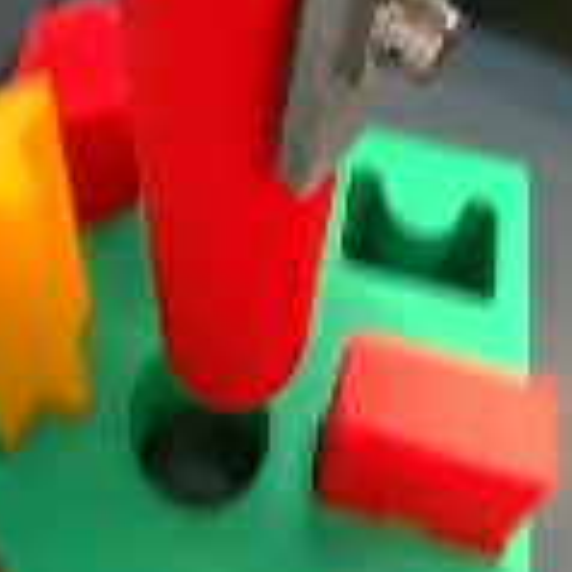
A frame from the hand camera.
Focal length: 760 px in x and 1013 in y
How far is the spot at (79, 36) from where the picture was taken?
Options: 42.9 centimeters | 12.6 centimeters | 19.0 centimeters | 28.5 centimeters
28.5 centimeters
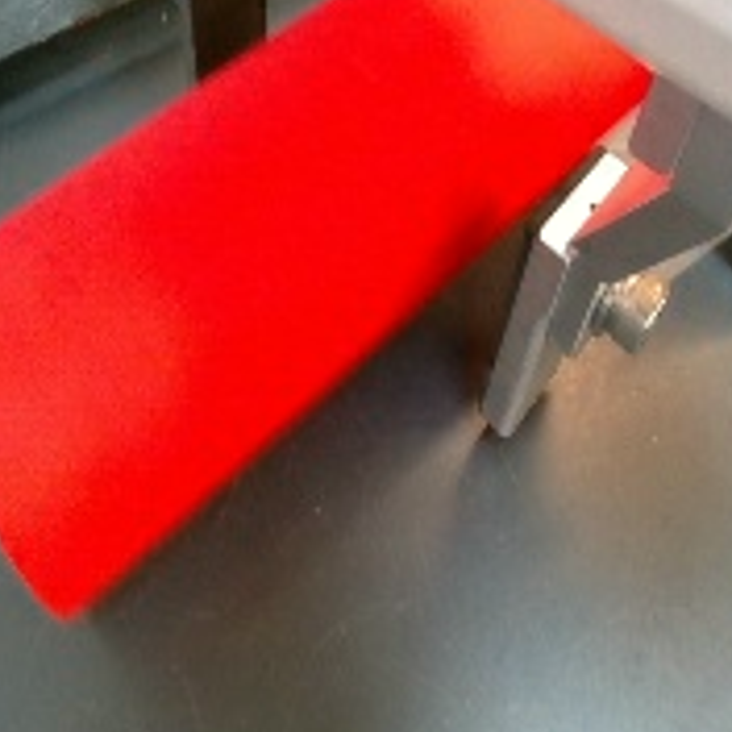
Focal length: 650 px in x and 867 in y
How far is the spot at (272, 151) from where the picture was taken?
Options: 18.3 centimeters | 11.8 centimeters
11.8 centimeters
